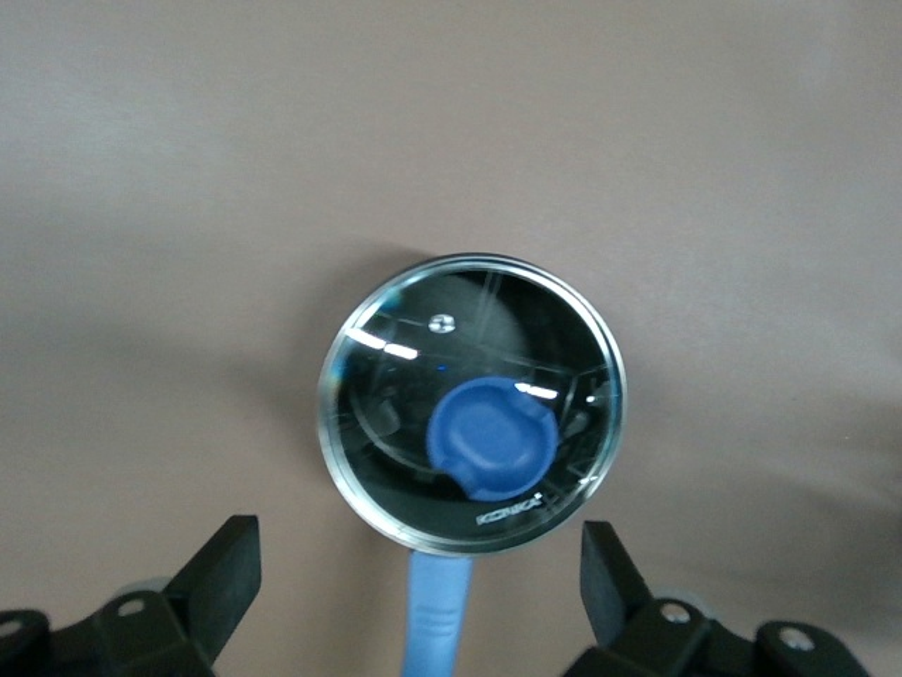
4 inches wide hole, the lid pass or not no
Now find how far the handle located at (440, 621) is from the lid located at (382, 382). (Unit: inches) 5.5
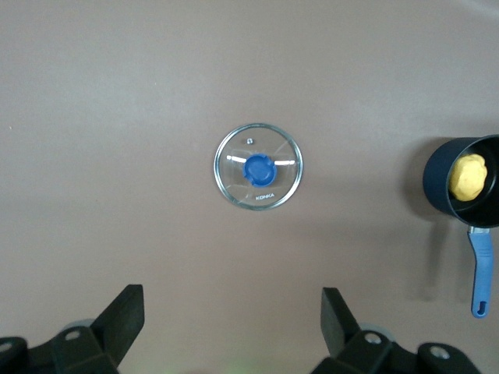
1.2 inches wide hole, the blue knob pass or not no
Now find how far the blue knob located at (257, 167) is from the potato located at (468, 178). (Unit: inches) 15.4
